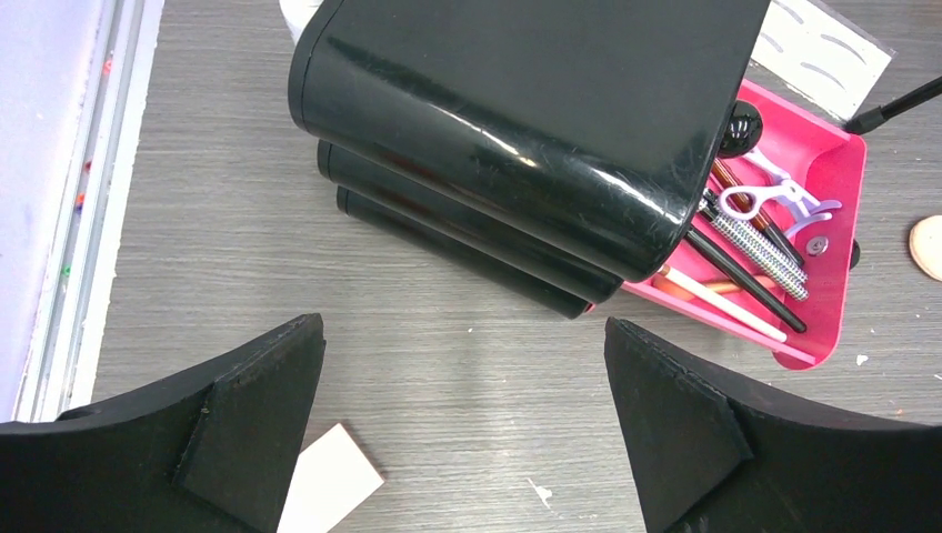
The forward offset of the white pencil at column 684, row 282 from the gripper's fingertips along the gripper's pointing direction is 105 mm.
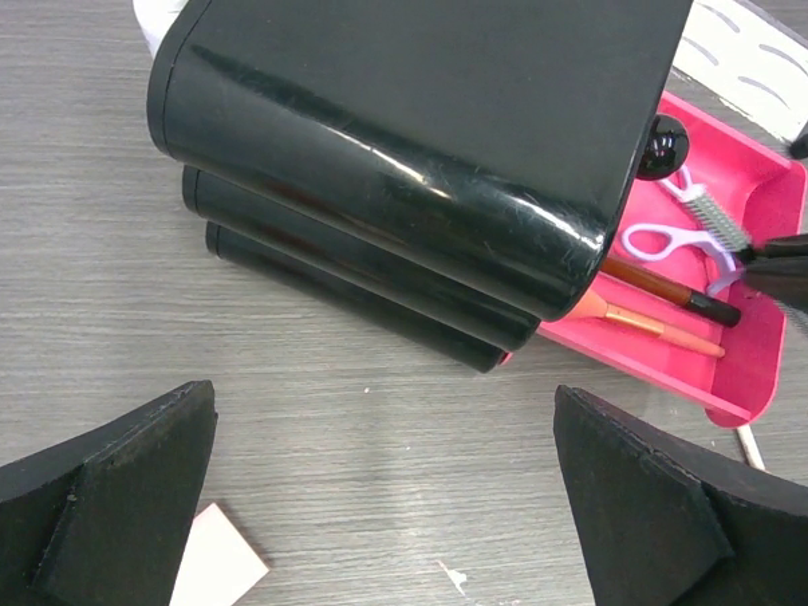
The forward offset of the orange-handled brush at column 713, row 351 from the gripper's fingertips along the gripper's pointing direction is 129 mm.
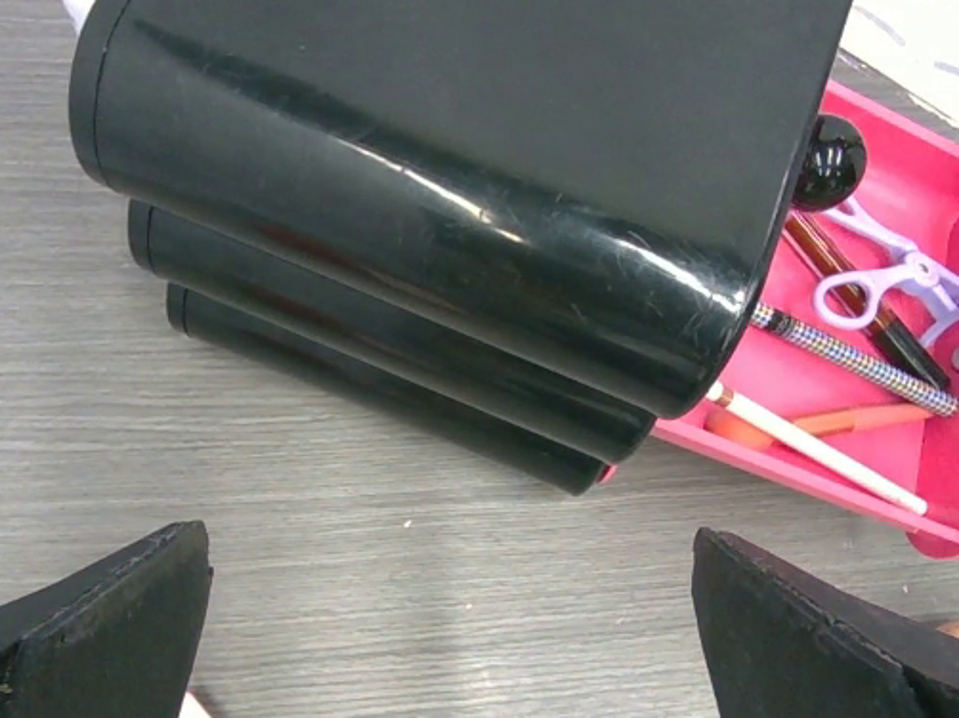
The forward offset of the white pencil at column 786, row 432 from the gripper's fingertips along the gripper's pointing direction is 126 mm.
